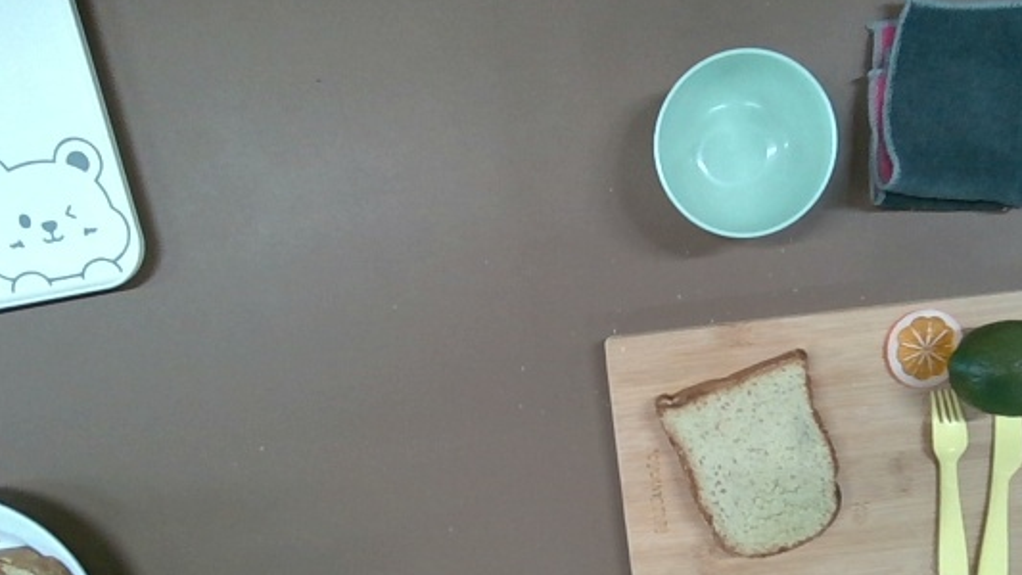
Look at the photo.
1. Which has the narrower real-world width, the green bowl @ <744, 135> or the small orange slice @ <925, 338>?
the small orange slice
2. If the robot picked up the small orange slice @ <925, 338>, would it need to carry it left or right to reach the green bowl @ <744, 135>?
left
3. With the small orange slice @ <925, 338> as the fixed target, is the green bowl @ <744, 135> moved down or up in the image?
down
